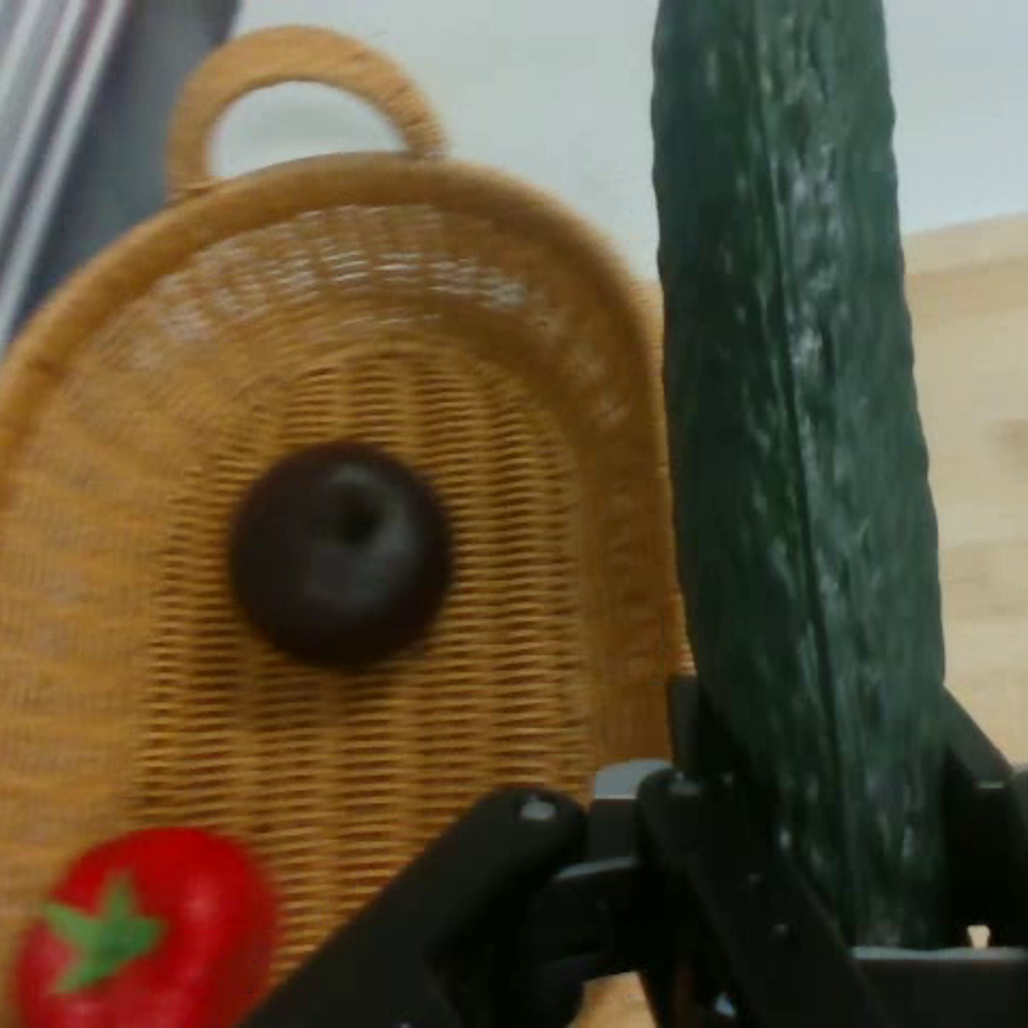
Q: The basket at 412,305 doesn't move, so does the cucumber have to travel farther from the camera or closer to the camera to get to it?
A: farther
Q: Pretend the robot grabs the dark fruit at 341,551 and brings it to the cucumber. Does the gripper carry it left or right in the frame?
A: right
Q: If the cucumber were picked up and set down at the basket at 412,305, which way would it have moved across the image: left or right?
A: left
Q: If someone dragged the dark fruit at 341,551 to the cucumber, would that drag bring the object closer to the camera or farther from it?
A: closer
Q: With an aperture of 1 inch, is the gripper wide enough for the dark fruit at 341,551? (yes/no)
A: No
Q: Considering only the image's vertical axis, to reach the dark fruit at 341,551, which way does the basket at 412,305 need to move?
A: down
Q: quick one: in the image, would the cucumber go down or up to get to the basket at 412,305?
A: up
